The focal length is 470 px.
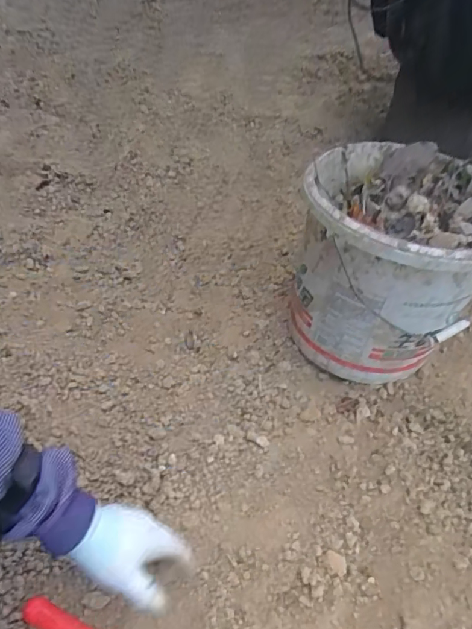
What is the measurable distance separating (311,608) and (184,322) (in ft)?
1.515

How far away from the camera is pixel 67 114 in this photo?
1.377 meters

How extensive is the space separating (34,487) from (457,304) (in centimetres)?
52.1

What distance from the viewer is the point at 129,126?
4.213ft

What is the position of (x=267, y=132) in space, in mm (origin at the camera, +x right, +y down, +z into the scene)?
(78, -452, 1279)

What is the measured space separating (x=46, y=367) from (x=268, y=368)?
13.43 inches

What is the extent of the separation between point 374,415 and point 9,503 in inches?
19.06

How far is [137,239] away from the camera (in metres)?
0.945

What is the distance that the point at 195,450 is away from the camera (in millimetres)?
594

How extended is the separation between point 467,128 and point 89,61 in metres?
1.257

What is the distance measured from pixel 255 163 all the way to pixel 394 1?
384 millimetres

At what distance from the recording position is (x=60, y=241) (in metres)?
0.931

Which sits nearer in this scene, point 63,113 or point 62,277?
point 62,277

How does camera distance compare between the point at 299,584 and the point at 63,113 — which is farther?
the point at 63,113

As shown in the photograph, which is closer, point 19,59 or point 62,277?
point 62,277

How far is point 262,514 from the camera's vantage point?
54.1 centimetres

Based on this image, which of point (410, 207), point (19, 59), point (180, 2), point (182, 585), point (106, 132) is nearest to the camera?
point (182, 585)

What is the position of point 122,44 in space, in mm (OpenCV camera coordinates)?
(-438, -1003, 1912)

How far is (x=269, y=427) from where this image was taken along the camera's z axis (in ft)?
2.100

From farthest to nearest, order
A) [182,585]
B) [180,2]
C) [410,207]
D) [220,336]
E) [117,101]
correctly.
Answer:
[180,2]
[117,101]
[220,336]
[410,207]
[182,585]

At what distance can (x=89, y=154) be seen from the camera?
1.204 metres

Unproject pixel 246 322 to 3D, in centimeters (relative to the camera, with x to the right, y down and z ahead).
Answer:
(1.6, 2.0, 79.4)

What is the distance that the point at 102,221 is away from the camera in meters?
0.971
